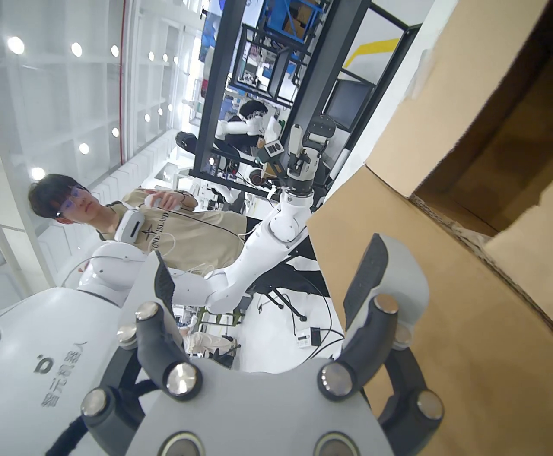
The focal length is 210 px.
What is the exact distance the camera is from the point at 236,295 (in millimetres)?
620

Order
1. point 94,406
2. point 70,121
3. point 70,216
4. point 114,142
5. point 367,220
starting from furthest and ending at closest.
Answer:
point 114,142 → point 70,121 → point 70,216 → point 367,220 → point 94,406

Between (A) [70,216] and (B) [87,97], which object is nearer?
(A) [70,216]

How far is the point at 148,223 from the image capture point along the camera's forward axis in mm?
928

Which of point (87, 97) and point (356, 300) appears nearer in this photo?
point (356, 300)

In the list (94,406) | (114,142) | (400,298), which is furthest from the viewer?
(114,142)

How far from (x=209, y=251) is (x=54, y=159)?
3744 mm

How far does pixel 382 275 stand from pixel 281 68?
5.894 feet

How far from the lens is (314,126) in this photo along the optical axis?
442 millimetres

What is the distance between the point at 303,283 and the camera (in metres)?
1.14

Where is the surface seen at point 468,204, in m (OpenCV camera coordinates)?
(0.270, -0.034, 0.275)

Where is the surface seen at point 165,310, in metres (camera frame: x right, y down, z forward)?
(-0.042, 0.032, 0.080)

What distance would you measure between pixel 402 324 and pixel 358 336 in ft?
0.07

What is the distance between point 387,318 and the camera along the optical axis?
71 millimetres

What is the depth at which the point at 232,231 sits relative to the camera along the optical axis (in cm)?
100.4

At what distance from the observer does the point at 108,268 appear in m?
0.42

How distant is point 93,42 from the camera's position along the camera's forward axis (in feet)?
9.20

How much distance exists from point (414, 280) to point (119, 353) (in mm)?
112

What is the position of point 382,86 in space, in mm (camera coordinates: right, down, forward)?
(507, -663, 916)

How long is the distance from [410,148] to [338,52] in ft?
1.91

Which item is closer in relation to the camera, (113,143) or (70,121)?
(70,121)

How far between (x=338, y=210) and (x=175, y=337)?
24.8 centimetres

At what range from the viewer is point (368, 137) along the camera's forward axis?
54.6 cm
